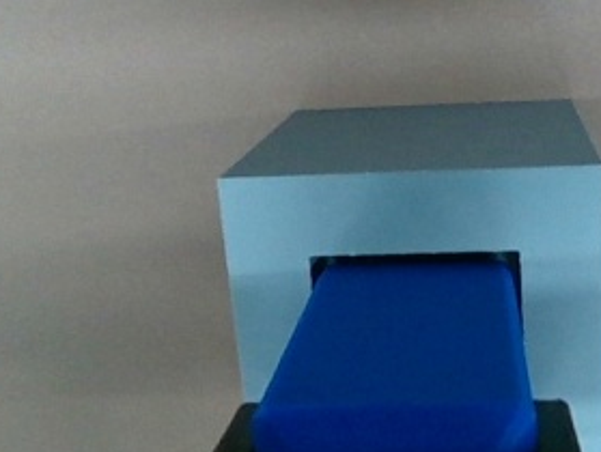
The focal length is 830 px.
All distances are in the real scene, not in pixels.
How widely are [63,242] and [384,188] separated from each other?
0.152m

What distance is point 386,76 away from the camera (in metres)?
0.265

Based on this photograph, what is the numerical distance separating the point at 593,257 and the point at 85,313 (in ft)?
0.630

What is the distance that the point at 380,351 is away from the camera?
0.159 metres

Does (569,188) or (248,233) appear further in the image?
(248,233)

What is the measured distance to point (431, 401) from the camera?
140 mm

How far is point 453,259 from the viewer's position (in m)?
0.202

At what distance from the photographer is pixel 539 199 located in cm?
18.7

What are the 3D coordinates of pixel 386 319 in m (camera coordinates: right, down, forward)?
(0.018, 0.019, 0.173)

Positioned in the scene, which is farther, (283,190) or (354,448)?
(283,190)

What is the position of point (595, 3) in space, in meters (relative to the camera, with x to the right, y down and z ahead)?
(0.091, -0.069, 0.242)

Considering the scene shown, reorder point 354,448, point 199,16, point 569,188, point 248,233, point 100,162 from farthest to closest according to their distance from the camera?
point 100,162, point 199,16, point 248,233, point 569,188, point 354,448

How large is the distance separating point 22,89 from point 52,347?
0.094m

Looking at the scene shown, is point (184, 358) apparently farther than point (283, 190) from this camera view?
Yes

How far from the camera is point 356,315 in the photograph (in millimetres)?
177

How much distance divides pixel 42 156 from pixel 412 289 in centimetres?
16.2

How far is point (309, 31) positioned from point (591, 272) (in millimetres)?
124

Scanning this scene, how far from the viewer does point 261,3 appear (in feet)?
0.872

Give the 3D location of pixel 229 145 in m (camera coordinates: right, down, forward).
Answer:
(-0.023, -0.027, 0.284)

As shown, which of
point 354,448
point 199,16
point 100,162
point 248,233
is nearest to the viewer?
point 354,448

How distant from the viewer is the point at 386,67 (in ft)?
0.866

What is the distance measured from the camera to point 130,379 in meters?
0.322

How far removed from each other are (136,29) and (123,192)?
56 mm
